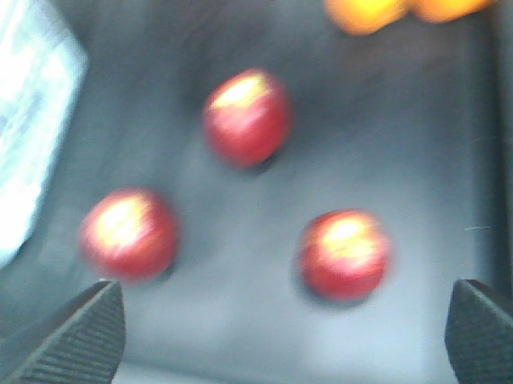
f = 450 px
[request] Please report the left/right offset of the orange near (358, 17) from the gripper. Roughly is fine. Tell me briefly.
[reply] Close to 0.07 metres right.
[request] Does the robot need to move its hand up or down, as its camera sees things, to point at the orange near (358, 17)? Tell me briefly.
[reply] Up, in its own frame.
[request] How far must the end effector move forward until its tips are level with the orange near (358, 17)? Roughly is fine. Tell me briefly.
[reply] 0.38 metres forward.
